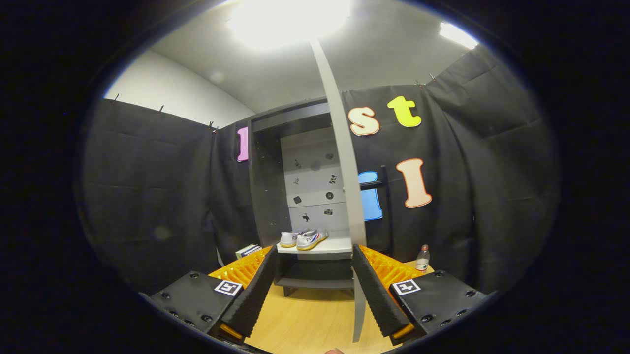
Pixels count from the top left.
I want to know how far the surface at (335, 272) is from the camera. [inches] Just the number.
23.6
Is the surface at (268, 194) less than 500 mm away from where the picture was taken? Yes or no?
No
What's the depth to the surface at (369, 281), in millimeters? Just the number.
93
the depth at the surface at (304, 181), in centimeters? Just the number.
83.9
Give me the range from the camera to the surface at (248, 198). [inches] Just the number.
39.5
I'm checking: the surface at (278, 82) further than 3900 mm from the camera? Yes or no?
No
